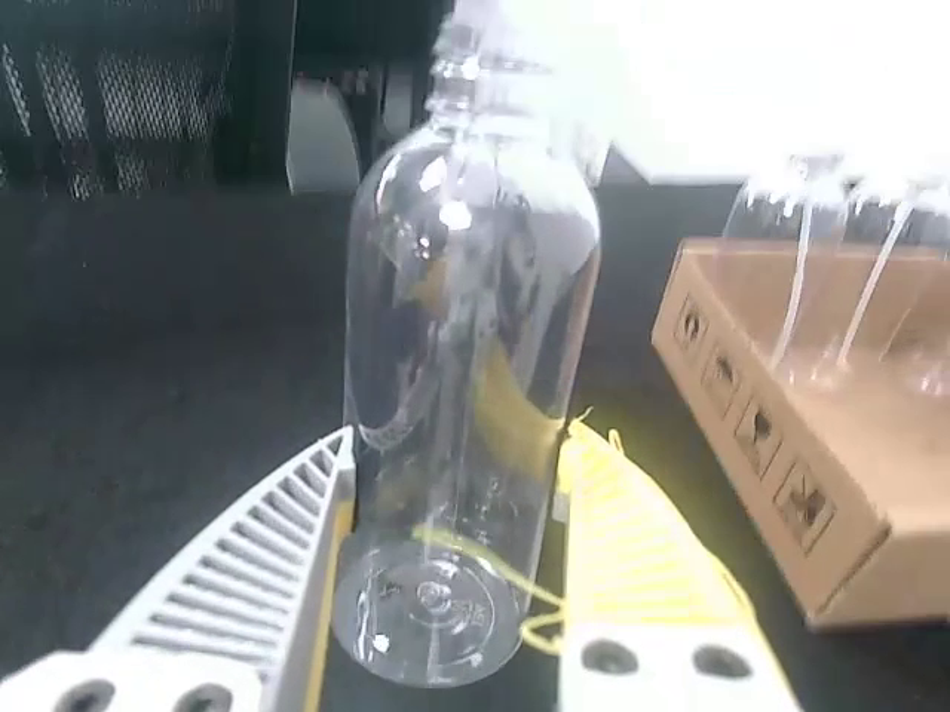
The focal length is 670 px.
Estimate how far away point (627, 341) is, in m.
0.369
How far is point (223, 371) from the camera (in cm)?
33.1
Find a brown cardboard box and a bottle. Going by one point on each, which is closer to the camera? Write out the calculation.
Brown cardboard box: pixel (839, 473), depth ~ 21.7 cm
Bottle: pixel (477, 233), depth ~ 10.2 cm
Depths: 10.2 < 21.7
Closer to the camera: bottle
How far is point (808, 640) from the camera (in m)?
0.226
